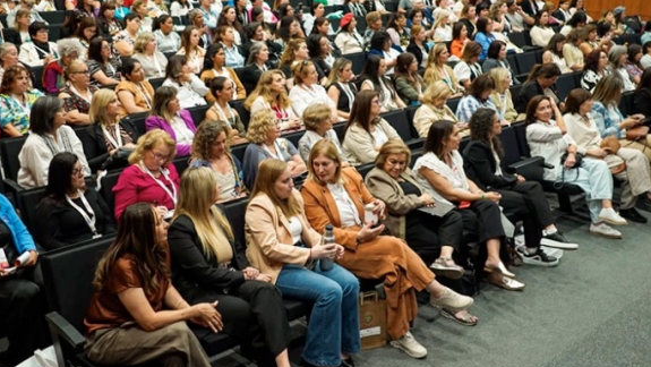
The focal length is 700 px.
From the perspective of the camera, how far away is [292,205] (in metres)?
3.56

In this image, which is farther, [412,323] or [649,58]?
[649,58]

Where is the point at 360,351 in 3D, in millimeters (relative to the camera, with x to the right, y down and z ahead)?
(176, 860, 3638)

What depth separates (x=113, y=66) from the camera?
6.09 m

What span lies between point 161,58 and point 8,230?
3.68 m

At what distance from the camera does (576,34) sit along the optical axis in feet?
27.9

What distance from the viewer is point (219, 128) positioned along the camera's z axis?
3.98 m

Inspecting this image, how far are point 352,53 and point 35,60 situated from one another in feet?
10.8

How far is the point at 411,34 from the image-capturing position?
26.7ft

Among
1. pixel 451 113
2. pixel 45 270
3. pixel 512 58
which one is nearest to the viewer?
pixel 45 270

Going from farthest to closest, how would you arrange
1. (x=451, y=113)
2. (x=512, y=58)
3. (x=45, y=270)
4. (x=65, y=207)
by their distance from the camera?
(x=512, y=58), (x=451, y=113), (x=65, y=207), (x=45, y=270)

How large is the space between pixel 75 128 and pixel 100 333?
2.05 meters

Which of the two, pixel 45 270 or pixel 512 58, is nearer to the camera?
pixel 45 270

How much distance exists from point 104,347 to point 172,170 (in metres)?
1.41

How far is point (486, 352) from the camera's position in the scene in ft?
12.1

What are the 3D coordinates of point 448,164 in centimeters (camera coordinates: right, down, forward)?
(78, -12, 450)

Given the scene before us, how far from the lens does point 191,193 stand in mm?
3146

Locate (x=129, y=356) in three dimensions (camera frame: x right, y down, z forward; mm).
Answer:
(-776, 683, 2744)

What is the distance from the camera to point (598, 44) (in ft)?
28.6

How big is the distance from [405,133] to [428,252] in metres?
1.71

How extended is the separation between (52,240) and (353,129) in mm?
2304

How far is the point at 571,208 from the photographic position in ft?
18.6

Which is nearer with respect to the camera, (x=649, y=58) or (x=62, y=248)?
(x=62, y=248)
